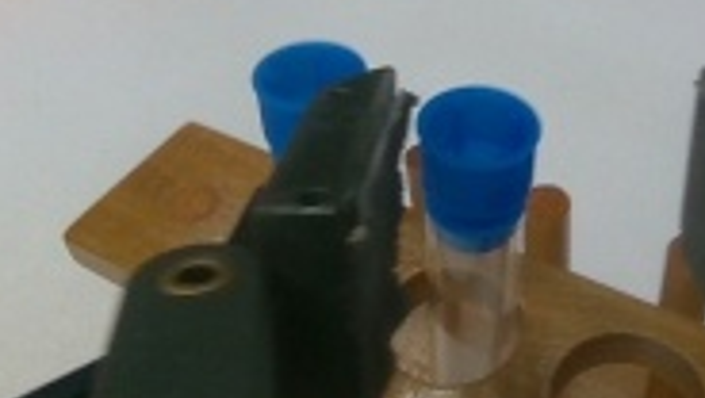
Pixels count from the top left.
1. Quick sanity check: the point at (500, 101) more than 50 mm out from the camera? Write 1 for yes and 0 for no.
1
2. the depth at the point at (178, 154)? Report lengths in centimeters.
17 cm.
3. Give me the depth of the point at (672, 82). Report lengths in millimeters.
279 mm.
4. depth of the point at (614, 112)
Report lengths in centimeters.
28 cm.
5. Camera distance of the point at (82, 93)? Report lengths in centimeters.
33 cm.
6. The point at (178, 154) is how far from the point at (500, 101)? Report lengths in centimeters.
9 cm.
